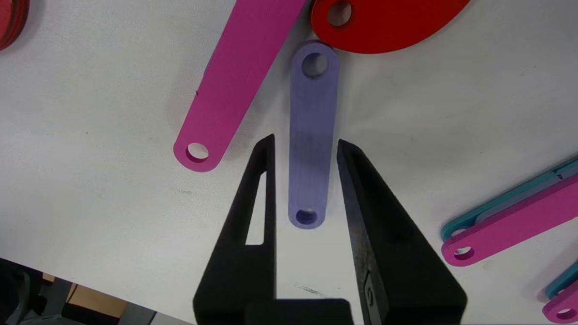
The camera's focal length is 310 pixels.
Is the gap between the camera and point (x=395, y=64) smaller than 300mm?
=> Yes
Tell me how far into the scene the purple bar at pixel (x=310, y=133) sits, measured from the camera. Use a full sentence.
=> From the lens, the purple bar at pixel (x=310, y=133) is about 127mm away.
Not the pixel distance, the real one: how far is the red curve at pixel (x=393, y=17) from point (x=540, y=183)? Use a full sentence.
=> In the real scene, the red curve at pixel (x=393, y=17) and point (x=540, y=183) are separated by 102mm, point to point.
